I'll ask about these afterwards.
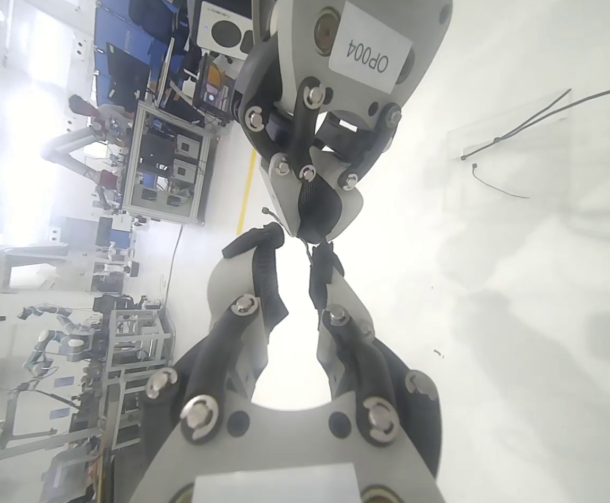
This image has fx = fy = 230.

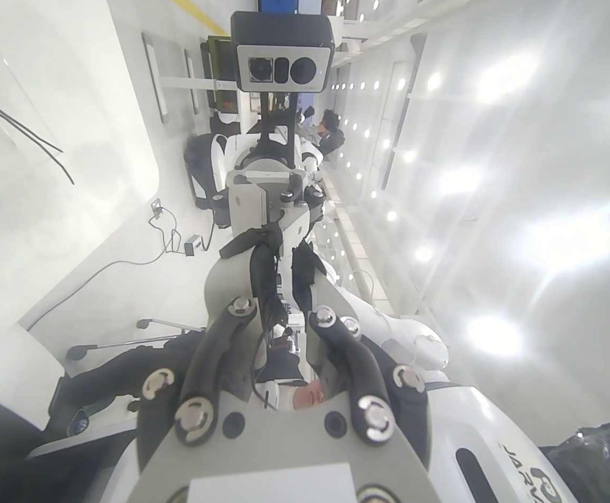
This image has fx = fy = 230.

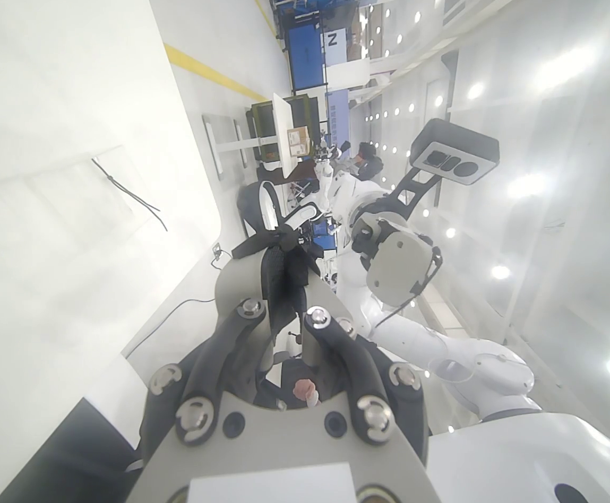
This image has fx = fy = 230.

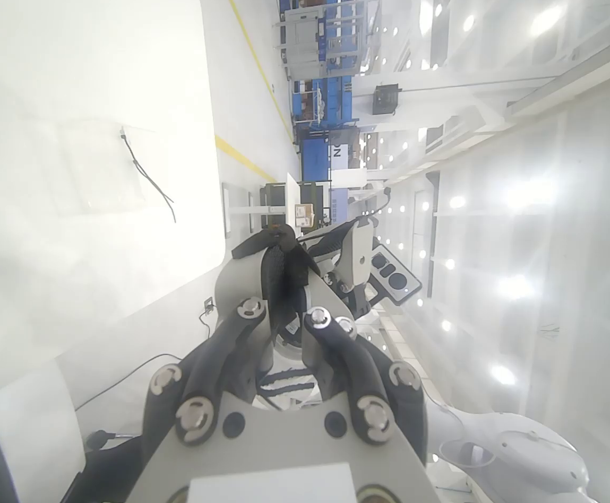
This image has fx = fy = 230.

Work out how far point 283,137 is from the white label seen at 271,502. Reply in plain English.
The direct distance between point 283,137 and the white label seen at 271,502 works out to 4.99 metres.
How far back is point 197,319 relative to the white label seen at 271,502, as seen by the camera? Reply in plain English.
The front-to-back separation from the white label seen at 271,502 back to point 197,319 is 1.61 metres.
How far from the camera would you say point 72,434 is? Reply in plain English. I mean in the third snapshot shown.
From the lens, point 72,434 is about 0.47 metres away.
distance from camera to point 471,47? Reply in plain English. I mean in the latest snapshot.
From the lens, point 471,47 is about 4.62 metres away.
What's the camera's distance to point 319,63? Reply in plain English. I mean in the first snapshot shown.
Along the camera's viewing axis, point 319,63 is 0.09 metres out.
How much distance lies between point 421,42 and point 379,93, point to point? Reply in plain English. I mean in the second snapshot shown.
A string stretched from point 421,42 to point 379,93 would measure 1.18 metres.
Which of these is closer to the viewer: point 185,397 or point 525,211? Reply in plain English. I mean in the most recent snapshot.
From the camera's viewpoint, the closer of point 185,397 and point 525,211 is point 185,397.
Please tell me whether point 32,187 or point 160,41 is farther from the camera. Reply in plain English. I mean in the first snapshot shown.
Looking at point 32,187 and point 160,41, the one further back is point 32,187.
